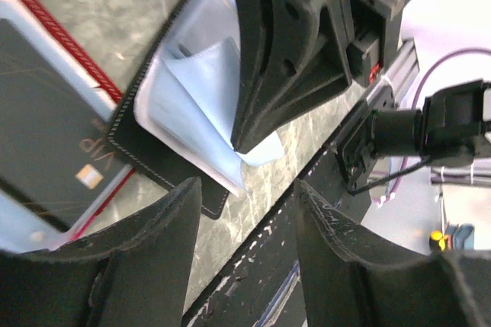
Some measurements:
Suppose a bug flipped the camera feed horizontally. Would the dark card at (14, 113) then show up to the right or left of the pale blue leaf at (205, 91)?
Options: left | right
right
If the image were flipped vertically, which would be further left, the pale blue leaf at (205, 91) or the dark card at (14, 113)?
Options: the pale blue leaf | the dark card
the dark card
